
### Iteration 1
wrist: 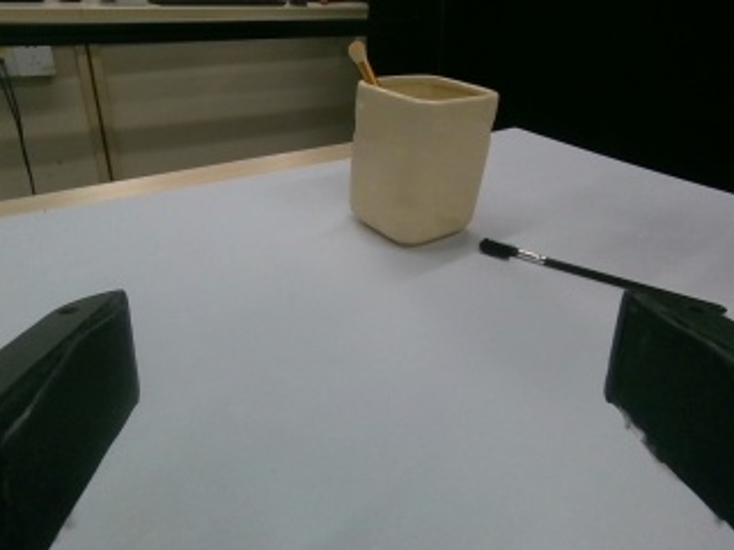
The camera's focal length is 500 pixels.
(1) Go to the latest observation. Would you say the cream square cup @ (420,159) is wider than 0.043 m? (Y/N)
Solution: Y

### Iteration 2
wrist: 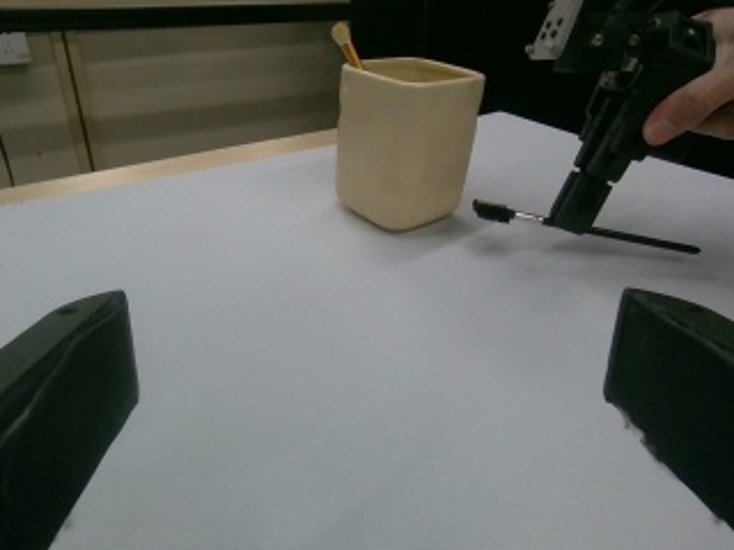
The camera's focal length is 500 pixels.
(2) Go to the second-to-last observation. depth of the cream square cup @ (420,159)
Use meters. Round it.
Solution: 0.34 m
